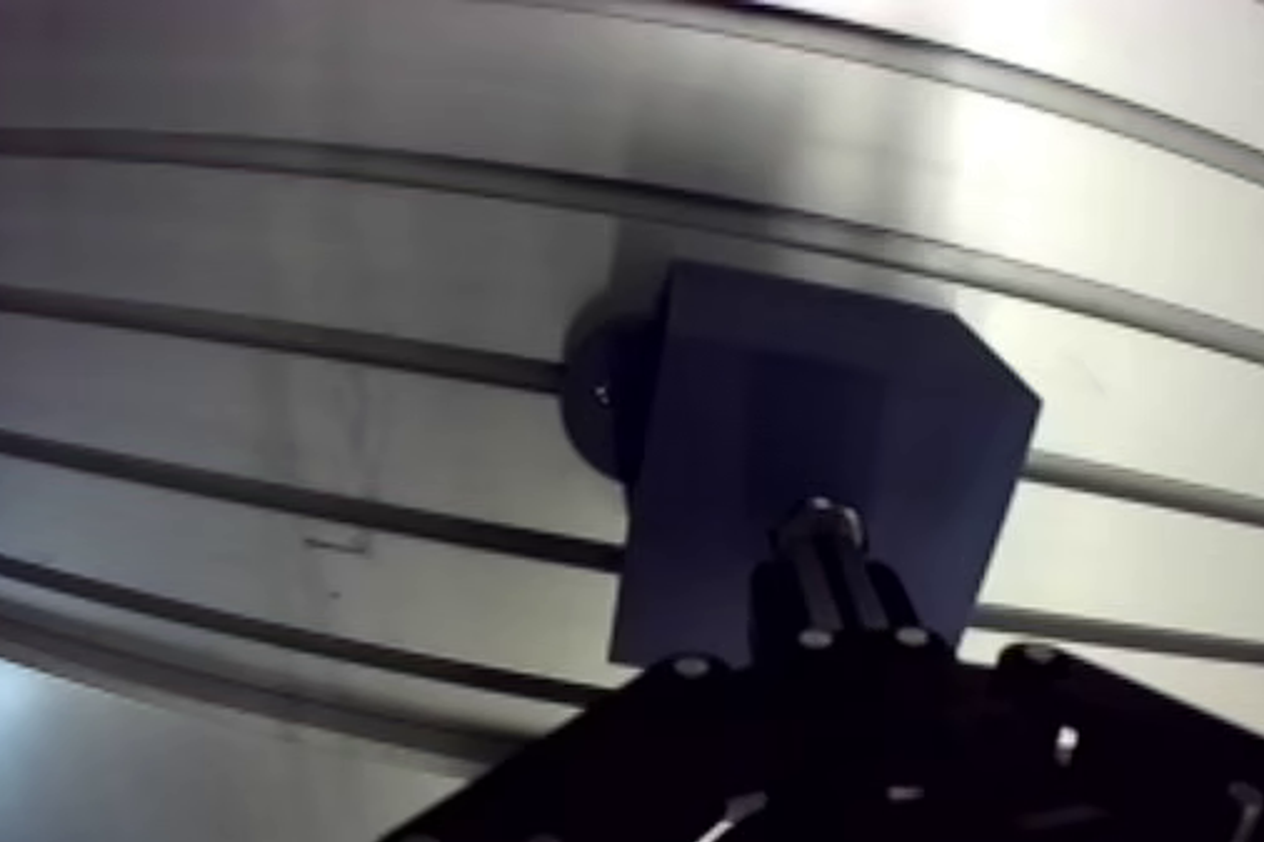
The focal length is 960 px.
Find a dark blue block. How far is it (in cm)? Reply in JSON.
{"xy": [838, 396], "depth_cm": 17.7}
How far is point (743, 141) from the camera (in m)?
0.22
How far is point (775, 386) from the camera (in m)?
0.18
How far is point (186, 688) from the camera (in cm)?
29.6
